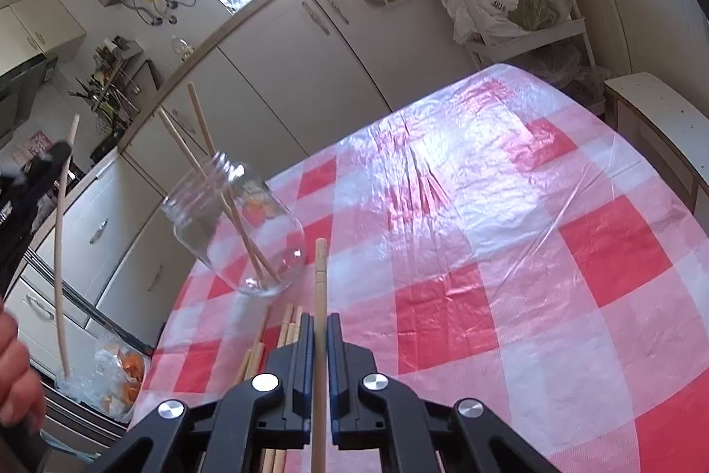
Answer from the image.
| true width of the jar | 8 cm |
